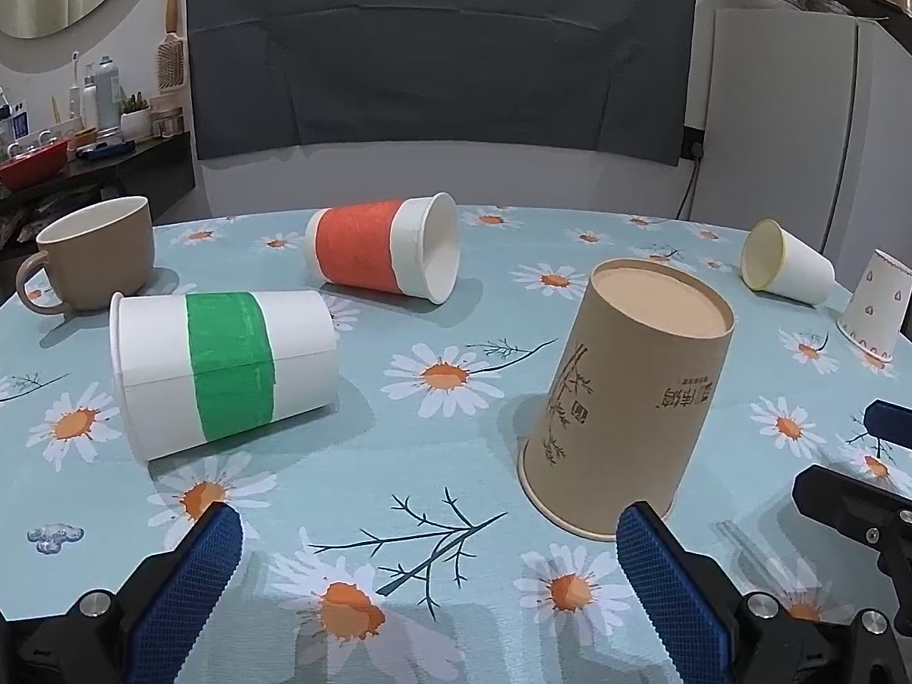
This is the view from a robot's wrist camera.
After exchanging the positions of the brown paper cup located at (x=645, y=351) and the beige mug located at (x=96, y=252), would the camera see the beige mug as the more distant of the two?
no
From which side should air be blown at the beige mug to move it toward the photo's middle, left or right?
left
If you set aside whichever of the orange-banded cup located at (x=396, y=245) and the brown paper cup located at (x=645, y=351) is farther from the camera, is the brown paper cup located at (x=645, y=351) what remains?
yes
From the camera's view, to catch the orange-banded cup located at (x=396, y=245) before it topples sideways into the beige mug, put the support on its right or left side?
left
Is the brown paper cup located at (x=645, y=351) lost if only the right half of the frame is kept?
no
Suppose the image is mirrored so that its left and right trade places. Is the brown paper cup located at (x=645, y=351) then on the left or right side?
left
